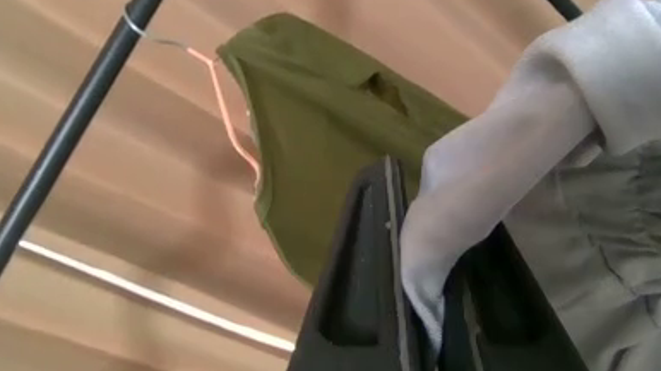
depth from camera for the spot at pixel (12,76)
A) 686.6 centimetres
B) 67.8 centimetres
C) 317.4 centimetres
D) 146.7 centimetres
B
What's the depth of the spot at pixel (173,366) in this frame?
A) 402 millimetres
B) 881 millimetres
B
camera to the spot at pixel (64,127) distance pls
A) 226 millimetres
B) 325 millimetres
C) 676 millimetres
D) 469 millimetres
D
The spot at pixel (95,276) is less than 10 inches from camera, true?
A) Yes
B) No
B
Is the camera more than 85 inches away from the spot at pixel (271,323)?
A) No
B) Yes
A
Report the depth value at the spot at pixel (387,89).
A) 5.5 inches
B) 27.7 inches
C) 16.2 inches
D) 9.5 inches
B
